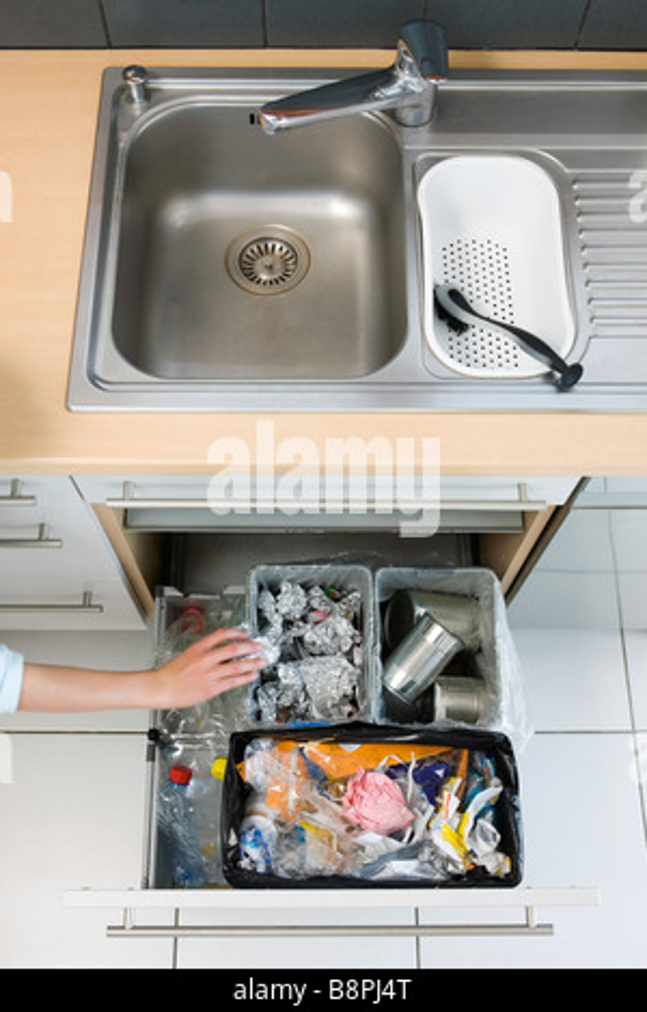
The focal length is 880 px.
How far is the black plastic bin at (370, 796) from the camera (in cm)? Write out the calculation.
Edge pixels: (221, 805), (519, 805)
True size across the line of sight ≈ 35.5 cm
Size in the image = 519 - 221 = 298 px
Depth = focal length * true size / size in the image = 880 * 35.5 / 298 = 104.8 cm
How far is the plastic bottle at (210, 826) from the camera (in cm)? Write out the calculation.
Edge pixels: (209, 748), (208, 886)
True size across the line of sight ≈ 19.2 cm
Size in the image = sqrt((209 - 208)^2 + (886 - 748)^2) = 138 px
Depth = focal length * true size / size in the image = 880 * 19.2 / 138 = 122.4 cm
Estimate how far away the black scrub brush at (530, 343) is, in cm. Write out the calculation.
Edge pixels: (433, 297), (578, 382)
True size across the line of sight ≈ 20.4 cm
Size in the image = sqrt((578 - 433)^2 + (382 - 297)^2) = 168 px
Depth = focal length * true size / size in the image = 880 * 20.4 / 168 = 106.9 cm
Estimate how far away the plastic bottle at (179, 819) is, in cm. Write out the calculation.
Edge pixels: (172, 765), (189, 888)
True size across the line of sight ≈ 17.0 cm
Size in the image = sqrt((189 - 172)^2 + (888 - 765)^2) = 124 px
Depth = focal length * true size / size in the image = 880 * 17.0 / 124 = 120.6 cm
